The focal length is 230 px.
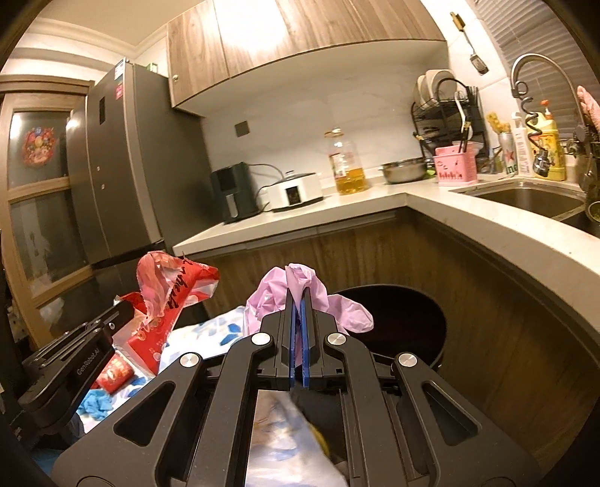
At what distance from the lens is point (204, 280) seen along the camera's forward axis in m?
0.202

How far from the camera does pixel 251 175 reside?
1330 mm

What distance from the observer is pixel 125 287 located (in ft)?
2.937

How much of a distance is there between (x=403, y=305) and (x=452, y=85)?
1.062 meters

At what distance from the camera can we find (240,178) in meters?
1.163

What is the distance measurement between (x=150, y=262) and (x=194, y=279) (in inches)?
1.78

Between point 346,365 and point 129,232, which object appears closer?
point 346,365

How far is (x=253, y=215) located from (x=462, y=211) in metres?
0.997

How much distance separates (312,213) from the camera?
0.786 metres

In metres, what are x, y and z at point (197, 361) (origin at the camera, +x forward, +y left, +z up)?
(0.066, 0.035, -0.043)

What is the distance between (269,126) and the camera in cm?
124.8

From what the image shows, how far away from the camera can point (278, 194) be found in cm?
103.9

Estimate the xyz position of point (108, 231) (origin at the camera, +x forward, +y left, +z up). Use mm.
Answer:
(822, 908, 33)

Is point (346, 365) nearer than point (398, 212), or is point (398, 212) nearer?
point (346, 365)

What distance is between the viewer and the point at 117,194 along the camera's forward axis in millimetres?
758

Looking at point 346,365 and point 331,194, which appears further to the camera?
point 331,194

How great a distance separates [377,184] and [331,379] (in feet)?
4.050
